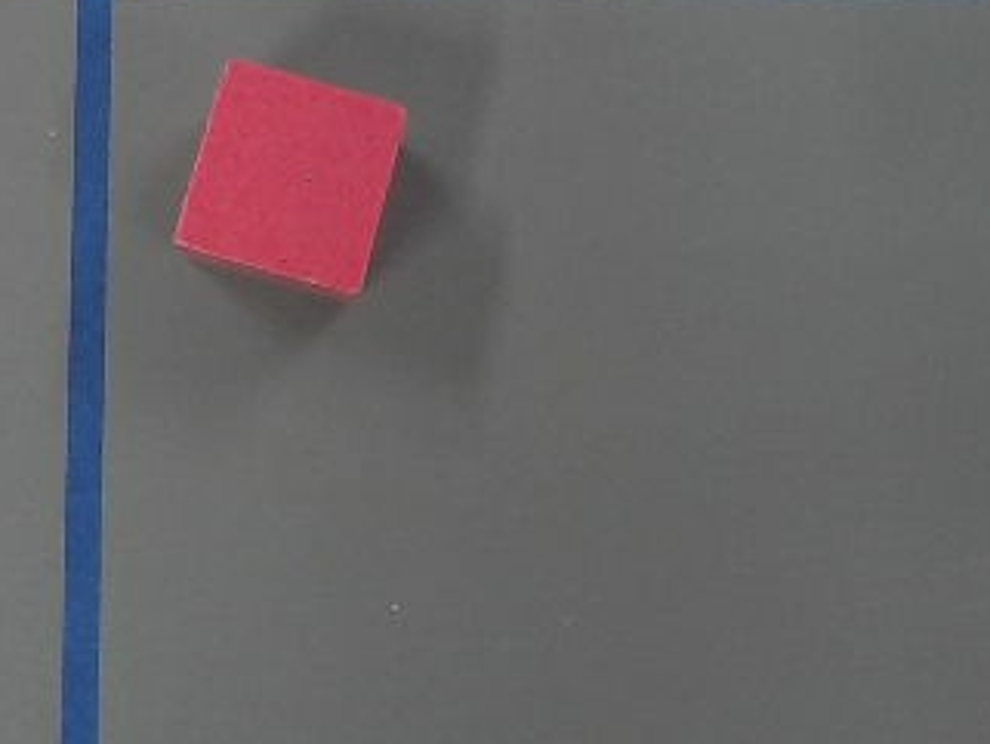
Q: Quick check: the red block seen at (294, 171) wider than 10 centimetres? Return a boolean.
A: False
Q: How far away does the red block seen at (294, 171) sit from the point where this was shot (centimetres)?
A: 36.8
